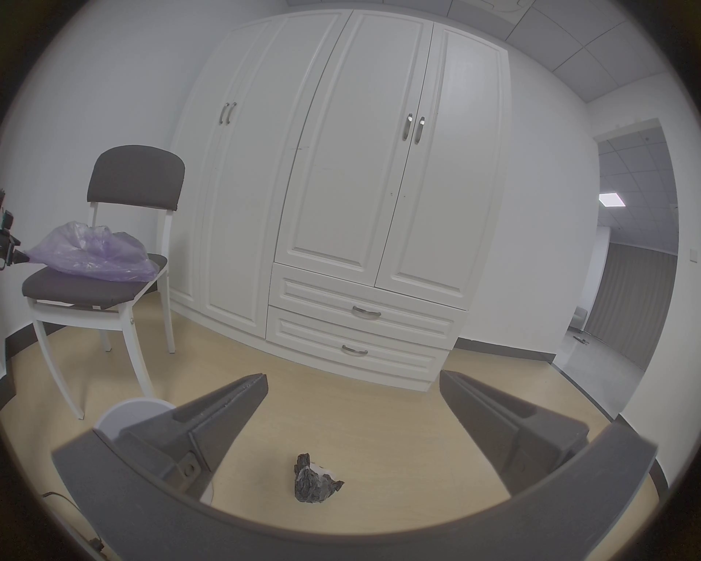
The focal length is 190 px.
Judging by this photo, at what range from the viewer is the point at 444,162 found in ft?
1.85

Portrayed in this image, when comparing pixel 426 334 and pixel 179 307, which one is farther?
pixel 179 307

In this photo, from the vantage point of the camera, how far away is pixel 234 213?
67.6 centimetres

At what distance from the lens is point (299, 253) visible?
2.259ft

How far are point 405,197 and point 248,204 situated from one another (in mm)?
596

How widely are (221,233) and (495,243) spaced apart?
1595 mm

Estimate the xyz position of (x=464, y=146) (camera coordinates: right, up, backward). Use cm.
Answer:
(41.8, 49.1, -53.7)

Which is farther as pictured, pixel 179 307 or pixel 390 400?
pixel 179 307

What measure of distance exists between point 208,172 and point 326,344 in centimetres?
92.2

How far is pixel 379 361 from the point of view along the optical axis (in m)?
0.76

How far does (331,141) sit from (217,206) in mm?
543

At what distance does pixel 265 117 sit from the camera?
0.57 metres

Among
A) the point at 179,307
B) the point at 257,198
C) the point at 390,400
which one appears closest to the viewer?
the point at 257,198

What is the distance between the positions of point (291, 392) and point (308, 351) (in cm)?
19.0

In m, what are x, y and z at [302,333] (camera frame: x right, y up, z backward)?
(-0.201, -0.220, -0.767)

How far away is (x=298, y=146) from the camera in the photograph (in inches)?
23.45

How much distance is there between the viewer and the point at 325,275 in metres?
0.69

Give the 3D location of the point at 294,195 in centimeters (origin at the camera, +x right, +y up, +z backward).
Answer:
(-20.5, 31.1, -64.2)

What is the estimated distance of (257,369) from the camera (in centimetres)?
70.4

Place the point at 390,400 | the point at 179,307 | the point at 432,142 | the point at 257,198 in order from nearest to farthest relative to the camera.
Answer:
the point at 432,142
the point at 257,198
the point at 390,400
the point at 179,307

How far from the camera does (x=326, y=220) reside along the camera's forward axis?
25.73 inches

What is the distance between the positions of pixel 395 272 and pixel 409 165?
15.03 inches
